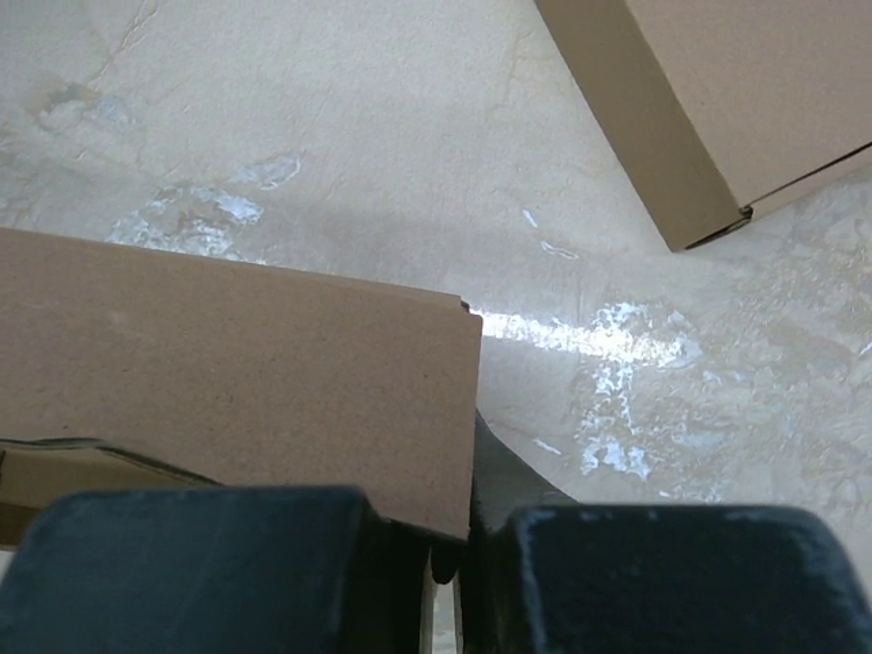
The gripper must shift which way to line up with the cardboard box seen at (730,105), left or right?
Right

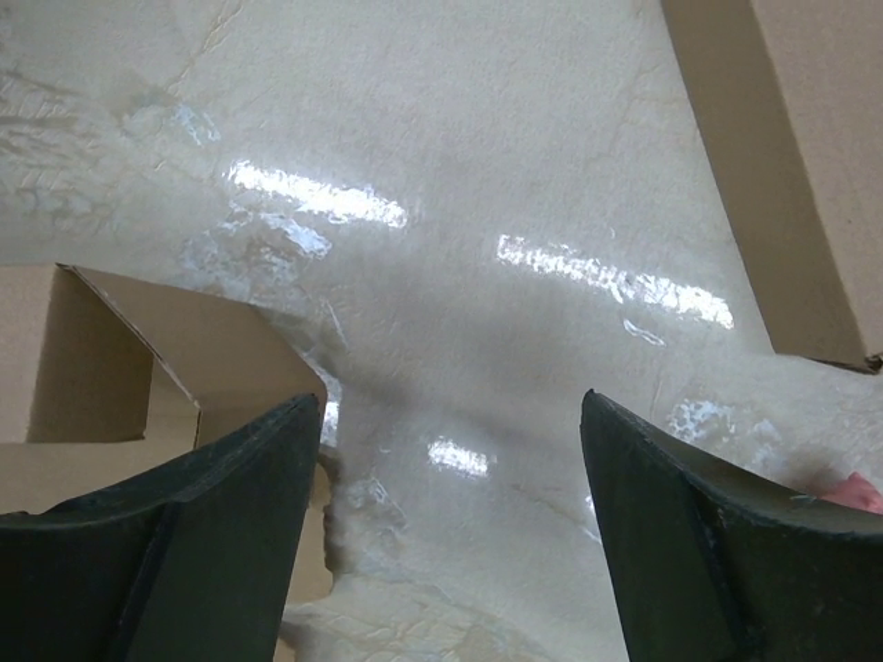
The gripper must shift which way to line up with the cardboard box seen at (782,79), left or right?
Right

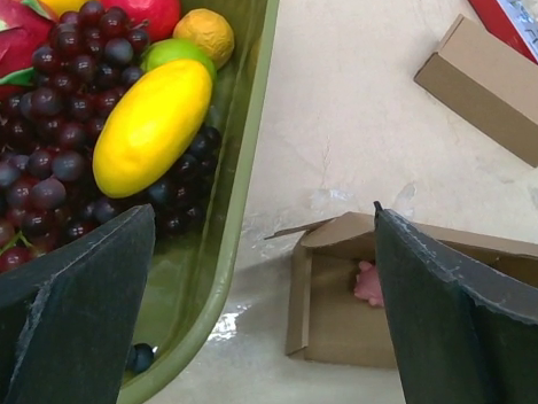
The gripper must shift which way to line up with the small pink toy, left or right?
Right

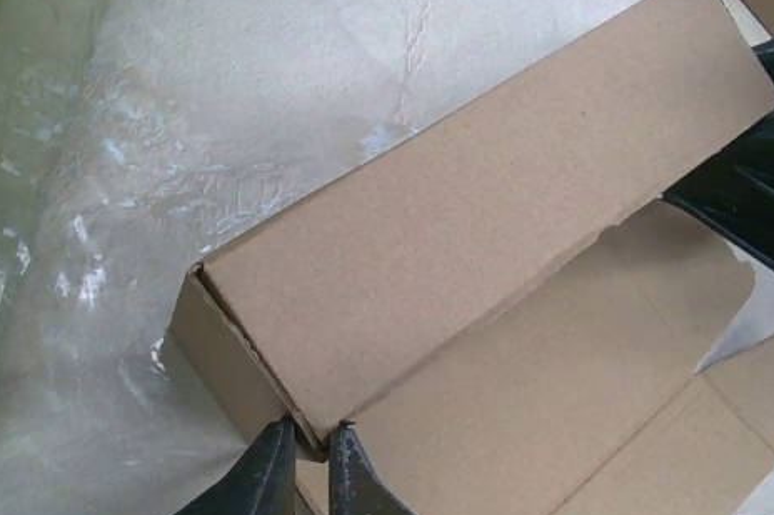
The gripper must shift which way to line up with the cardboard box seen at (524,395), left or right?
Right

